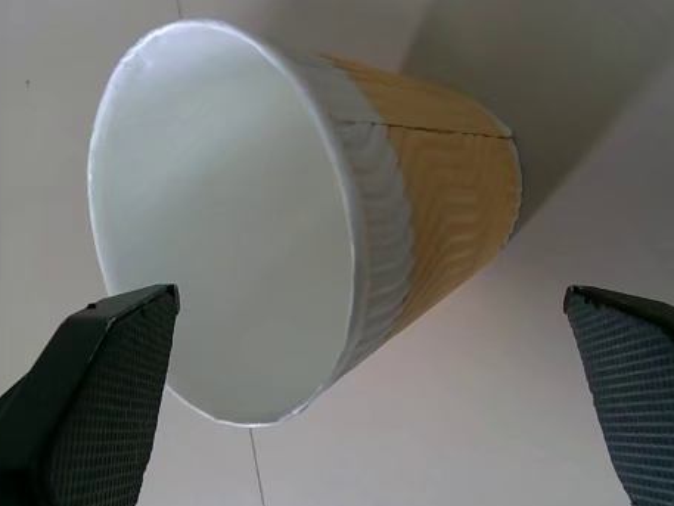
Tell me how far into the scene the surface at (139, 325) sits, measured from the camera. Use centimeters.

8 cm

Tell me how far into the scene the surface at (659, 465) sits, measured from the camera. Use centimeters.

8 cm

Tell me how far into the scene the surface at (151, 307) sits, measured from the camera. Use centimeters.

9 cm

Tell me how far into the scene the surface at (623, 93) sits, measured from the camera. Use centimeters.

14 cm

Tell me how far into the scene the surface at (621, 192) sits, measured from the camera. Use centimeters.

15 cm

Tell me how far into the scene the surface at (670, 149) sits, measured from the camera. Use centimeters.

14 cm

